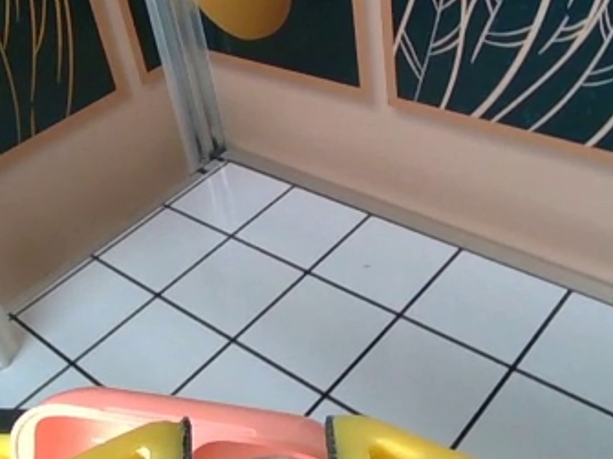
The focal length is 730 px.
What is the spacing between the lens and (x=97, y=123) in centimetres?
77.6

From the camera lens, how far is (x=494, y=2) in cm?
55.7

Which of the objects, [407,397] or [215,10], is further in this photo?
[215,10]

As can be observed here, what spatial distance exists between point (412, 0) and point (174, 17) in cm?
30.1

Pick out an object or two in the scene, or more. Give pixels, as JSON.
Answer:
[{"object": "open case", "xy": [101, 436]}]

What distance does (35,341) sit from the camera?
643mm

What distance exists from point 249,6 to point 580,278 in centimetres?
40.8

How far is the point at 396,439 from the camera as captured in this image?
84 mm

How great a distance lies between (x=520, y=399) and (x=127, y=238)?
0.414m

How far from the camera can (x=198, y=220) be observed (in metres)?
0.754

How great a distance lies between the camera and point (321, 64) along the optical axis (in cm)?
71.4

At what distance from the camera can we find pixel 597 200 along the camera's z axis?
59.9 centimetres

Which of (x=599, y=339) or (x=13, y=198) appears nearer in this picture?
(x=599, y=339)

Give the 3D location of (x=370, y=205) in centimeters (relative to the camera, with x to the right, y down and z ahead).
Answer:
(6.3, -2.5, 73.8)

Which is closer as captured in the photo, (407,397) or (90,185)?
(407,397)

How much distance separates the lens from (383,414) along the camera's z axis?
540 millimetres

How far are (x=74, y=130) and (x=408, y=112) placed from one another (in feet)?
1.161

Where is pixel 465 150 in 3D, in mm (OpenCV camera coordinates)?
(141, -71, 658)
